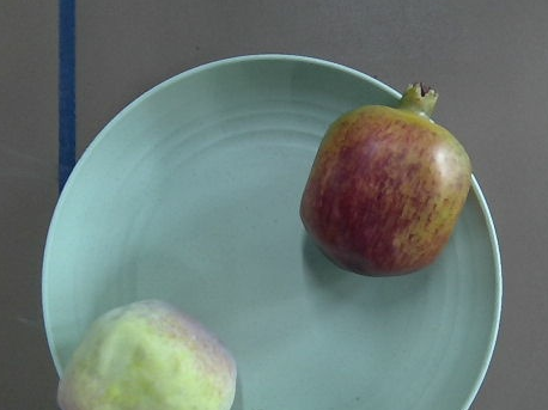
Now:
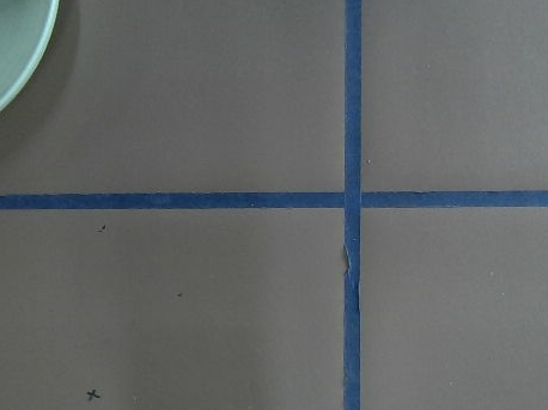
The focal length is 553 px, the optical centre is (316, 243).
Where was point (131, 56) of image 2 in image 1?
[546, 355]
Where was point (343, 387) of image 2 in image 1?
out of view
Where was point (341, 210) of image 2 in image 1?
out of view
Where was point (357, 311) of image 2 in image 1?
out of view
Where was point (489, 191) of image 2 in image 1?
out of view
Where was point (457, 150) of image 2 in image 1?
out of view
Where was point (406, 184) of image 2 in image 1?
out of view
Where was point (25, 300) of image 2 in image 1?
out of view
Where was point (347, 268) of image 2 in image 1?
out of view
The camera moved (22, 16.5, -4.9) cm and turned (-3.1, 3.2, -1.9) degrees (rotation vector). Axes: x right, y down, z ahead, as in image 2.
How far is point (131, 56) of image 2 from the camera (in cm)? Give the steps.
Match in image 1: (546, 355)
Lens distortion: small
With the camera's turn undone = (546, 355) rotated by (3.1, -3.2, 1.9) degrees = (505, 329)
Parallax in x = 505 - 131 = 374 px
Pixels from centre = 505 - 316 = 189 px
Depth = (focal length × move right - pixels from centre × move ahead) / parallax = (553 × 22 - 189 × (-4.9)) / 374 = (12166 - (-926.1)) / 374 = 13092.1 / 374 = 35.0 cm
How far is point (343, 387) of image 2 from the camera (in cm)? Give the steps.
Match in image 1: out of view, so can't triangulate
Estimated depth ≈ 35.2 cm
